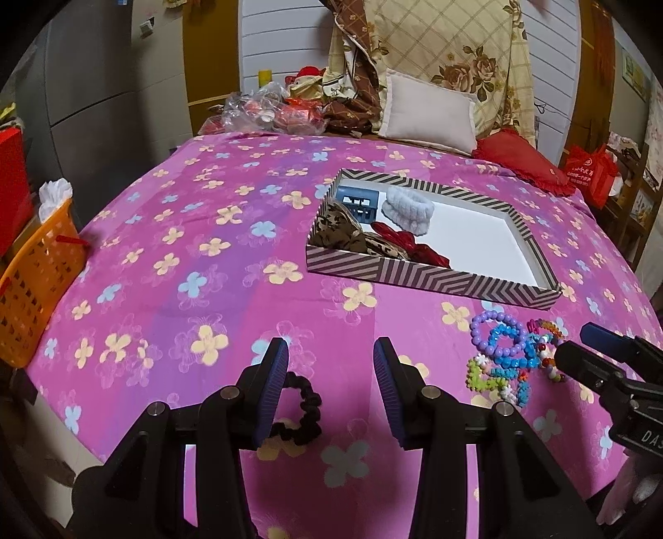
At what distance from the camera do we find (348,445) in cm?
16.2

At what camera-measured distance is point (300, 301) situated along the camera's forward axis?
260mm

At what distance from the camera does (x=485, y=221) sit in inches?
15.28

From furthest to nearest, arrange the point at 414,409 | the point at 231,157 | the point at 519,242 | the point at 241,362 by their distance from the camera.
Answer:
the point at 231,157, the point at 519,242, the point at 241,362, the point at 414,409

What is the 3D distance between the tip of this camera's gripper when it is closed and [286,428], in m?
0.09

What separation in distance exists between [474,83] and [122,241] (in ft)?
4.41

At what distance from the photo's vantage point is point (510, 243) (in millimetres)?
347

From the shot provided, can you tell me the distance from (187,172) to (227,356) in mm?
520

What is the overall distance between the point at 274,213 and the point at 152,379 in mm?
280

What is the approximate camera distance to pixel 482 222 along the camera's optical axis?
38.4 centimetres

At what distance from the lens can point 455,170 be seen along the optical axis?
0.51m

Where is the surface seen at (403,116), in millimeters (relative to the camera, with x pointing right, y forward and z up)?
(279, 816, 627)

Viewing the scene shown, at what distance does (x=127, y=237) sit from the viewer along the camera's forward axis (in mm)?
335

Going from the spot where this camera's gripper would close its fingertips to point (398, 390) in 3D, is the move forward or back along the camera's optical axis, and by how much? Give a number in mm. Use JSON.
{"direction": "back", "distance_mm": 49}

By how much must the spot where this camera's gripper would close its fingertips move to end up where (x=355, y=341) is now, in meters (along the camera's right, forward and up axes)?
(0.022, 0.097, -0.023)

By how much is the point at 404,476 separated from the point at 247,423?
0.15m

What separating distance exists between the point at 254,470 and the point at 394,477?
10.4cm

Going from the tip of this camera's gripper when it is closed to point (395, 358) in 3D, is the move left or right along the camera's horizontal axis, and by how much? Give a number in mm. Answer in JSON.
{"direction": "right", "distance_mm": 27}

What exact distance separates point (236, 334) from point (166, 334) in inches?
3.19

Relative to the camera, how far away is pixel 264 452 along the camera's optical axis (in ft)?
0.51

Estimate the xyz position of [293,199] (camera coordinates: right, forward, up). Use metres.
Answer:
(-0.060, 0.384, 0.125)

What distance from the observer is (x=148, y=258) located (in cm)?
30.0

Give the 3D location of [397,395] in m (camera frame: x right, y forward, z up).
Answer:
(0.023, 0.080, -0.041)

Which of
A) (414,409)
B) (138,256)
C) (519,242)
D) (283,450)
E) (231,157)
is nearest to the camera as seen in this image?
(414,409)

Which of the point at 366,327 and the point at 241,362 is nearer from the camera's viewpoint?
the point at 241,362
